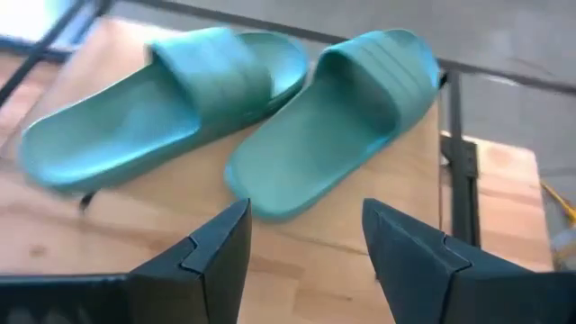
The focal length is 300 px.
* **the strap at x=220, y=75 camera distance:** 25.7 cm
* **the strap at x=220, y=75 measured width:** 9.6 cm
